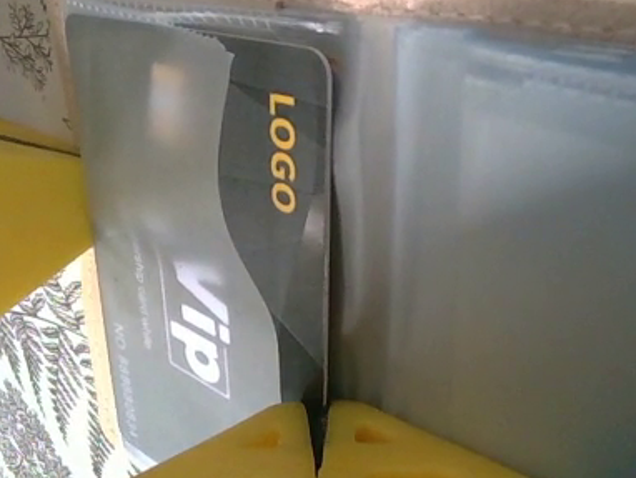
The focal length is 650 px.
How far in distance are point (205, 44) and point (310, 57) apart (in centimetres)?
1.8

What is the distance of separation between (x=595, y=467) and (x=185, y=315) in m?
0.062

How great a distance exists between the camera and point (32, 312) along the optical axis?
0.178 meters

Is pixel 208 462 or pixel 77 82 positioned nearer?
pixel 208 462

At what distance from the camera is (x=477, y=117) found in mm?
62

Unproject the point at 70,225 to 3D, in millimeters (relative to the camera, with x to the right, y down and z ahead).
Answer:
(-43, -2, 113)

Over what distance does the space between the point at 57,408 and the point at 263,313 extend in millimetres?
125

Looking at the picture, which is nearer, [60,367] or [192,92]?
[192,92]

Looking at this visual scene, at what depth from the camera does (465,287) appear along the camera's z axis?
0.227 feet

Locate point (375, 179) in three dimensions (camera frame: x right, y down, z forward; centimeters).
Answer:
(0.6, -0.7, 7.2)

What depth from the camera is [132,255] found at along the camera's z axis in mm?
110

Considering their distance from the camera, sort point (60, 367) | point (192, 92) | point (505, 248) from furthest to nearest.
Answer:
point (60, 367) → point (192, 92) → point (505, 248)

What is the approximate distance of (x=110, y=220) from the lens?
111 millimetres

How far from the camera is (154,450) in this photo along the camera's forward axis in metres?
0.126

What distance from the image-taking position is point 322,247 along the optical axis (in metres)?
0.079

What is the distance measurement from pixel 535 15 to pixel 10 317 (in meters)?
0.178

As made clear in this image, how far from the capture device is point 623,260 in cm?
5.7

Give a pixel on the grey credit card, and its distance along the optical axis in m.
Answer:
(195,240), 0.096 m
